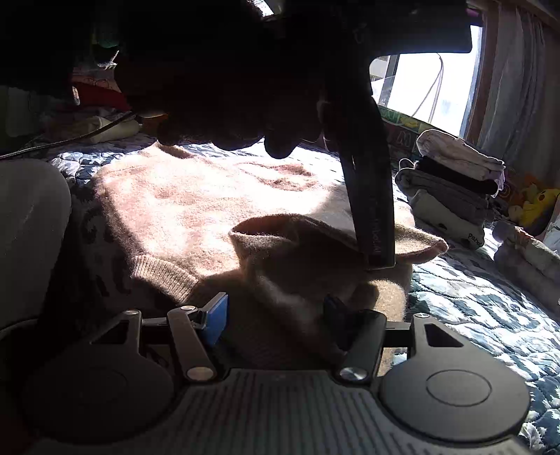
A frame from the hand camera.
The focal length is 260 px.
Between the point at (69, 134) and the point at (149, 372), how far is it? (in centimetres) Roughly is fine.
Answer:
57 centimetres
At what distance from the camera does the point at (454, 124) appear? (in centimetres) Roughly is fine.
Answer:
144 centimetres
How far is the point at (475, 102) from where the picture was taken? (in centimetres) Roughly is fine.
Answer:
125 centimetres
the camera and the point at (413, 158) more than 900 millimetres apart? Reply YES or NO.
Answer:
YES
